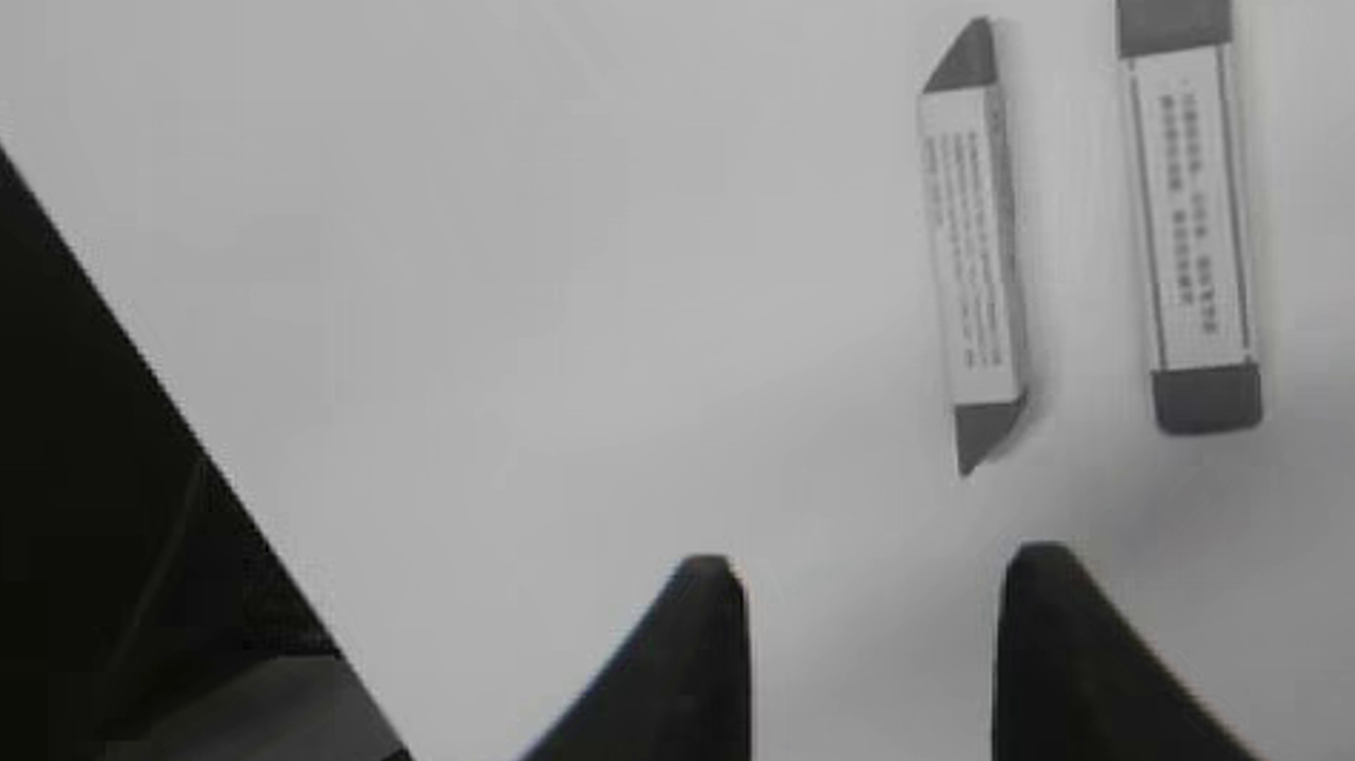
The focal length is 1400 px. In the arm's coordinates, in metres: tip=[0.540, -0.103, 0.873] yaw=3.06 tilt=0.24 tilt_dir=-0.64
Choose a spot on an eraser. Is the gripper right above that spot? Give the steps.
Eraser: pixel (1179, 78)
Spot straight below the gripper: (986, 369)
Offset right in the picture: about 0.025 m
Offset up in the picture: about 0.041 m
Picture right, in the arm's axes = (cos(yaw), sin(yaw)) = (cos(3.06), sin(3.06)) = (-0.997, 0.082)
Picture up, in the arm's axes = (-sin(yaw), cos(yaw)) = (-0.082, -0.997)
Move = offset right * picture right + offset up * picture up = 0.025 * (-0.997, 0.082) + 0.041 * (-0.082, -0.997) = (-0.028, -0.039) m
Goal = tip + move = (0.540, -0.103) + (-0.028, -0.039) = (0.512, -0.142) m
Distance to move = sqrt((-0.028)^2 + (-0.039)^2) = 0.048 m
Lined up (within 0.02 m)? 0.048 >= 0.02, so no
